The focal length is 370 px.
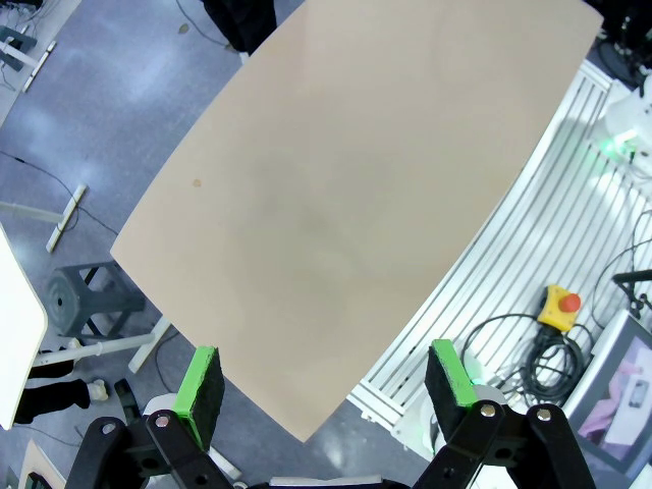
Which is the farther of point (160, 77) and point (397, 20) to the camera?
point (160, 77)

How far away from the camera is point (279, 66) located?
2.357ft

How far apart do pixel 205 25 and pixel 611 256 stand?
7.321 ft

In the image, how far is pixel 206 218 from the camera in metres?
0.716

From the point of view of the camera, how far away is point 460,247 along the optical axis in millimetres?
619

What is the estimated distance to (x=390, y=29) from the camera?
0.680m

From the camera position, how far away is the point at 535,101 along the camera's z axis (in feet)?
2.008

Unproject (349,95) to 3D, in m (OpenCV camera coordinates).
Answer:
(0.049, -0.307, 0.683)

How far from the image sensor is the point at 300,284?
0.668 m

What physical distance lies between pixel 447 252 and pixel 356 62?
0.419 meters

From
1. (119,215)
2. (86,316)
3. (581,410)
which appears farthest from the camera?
(119,215)

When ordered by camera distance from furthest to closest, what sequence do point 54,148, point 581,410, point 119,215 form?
1. point 54,148
2. point 119,215
3. point 581,410

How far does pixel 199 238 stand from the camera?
0.715 meters

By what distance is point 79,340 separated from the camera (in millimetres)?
1829

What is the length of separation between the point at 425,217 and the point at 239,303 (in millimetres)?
377

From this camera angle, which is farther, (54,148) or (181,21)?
(54,148)

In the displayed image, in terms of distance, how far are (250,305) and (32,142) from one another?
2631 mm

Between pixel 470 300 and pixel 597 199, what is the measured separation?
403mm

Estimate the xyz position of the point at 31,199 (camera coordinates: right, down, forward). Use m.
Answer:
(-2.064, -0.368, 1.995)

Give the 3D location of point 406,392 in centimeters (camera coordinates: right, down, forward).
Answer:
(17.6, 30.5, 74.7)

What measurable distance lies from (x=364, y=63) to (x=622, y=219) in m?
0.702

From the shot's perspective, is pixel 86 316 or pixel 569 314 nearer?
pixel 569 314

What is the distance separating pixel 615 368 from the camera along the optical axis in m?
0.597
